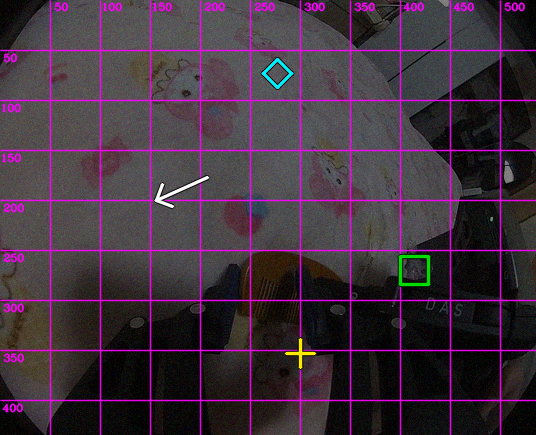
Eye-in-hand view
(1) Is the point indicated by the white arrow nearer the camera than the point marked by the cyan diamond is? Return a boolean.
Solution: true
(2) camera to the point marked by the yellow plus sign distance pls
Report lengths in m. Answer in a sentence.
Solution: The camera is 0.119 m from the point marked by the yellow plus sign.
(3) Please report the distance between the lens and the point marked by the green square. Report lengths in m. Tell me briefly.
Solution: Maybe 0.248 m.
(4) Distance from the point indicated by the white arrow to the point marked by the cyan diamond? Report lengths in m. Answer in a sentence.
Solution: It comes to 0.202 m.
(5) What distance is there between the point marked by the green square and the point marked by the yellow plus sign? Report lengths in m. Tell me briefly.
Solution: About 0.240 m.
